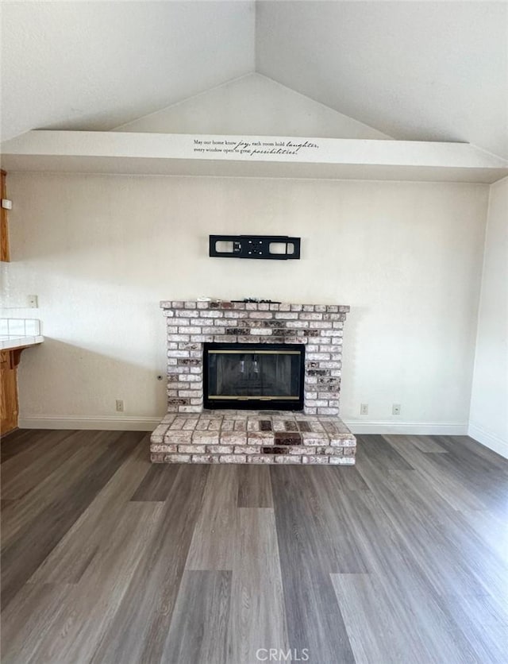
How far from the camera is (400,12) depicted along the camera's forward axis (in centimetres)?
168

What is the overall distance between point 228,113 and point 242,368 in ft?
7.62

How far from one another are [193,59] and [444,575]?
3598 millimetres

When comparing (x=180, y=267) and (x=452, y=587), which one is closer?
(x=452, y=587)

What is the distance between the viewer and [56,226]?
2852 millimetres

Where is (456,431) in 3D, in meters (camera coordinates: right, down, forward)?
(2.04, 1.00, 3.03)

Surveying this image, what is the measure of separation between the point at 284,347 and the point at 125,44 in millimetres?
2492

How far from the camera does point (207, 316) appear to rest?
2781mm

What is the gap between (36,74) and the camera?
6.39 ft

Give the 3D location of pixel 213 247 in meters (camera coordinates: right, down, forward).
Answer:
(-0.38, -0.79, 2.82)

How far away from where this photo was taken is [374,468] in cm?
239

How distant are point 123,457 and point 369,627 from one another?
2.00 m

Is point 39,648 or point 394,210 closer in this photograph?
point 39,648

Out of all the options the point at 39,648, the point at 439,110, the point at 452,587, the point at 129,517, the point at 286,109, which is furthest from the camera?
the point at 286,109

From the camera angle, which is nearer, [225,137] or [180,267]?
[225,137]

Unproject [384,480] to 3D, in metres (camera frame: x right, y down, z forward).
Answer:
(0.97, 1.10, 2.24)

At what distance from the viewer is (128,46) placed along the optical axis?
77.5 inches

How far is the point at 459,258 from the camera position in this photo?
9.50 ft

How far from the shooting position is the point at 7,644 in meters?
1.12

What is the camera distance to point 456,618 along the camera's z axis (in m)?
1.26

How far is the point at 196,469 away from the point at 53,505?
3.03 feet

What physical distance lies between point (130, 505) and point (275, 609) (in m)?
1.07

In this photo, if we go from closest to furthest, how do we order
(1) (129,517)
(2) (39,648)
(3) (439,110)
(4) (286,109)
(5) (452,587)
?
(2) (39,648) → (5) (452,587) → (1) (129,517) → (3) (439,110) → (4) (286,109)
